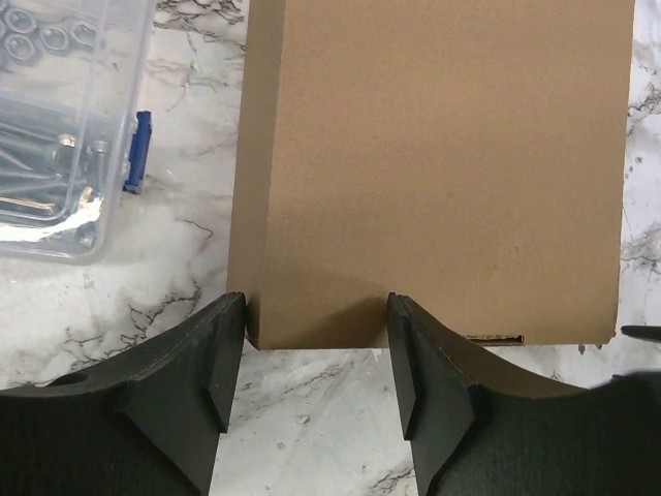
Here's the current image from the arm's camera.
Camera's-eye view: which sideways move, left or right, would risk hitting the blue latch located at (138, 152)?
Left
In the camera view, which side of the blue latch located at (138, 152), right or left, faces toward the gripper?
Right
